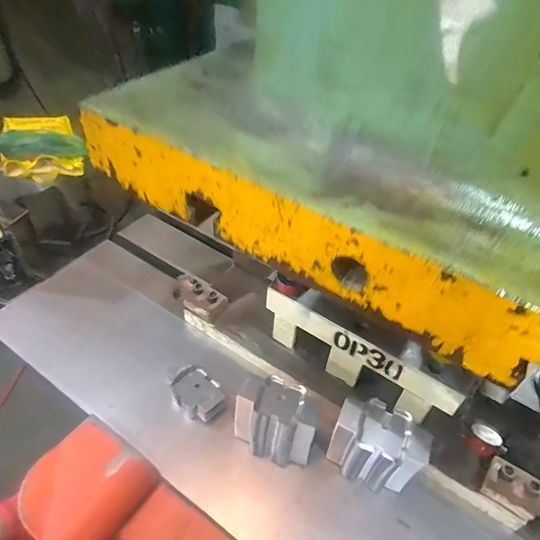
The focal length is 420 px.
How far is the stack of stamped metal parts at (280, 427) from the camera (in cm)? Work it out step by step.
Edges: (275, 375), (275, 465)
True size ≈ 11.9 cm
Size in pixels = 465 - 375 = 90 px
Depth = focal length · true size / size in pixels = 420 · 11.9 / 90 = 55.5 cm
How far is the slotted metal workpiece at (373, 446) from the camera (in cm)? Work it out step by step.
Edges: (335, 424), (427, 465)
True size ≈ 12.4 cm
Size in pixels = √((427 - 335)² + (465 - 424)²) = 101 px
Depth = focal length · true size / size in pixels = 420 · 12.4 / 101 = 51.6 cm
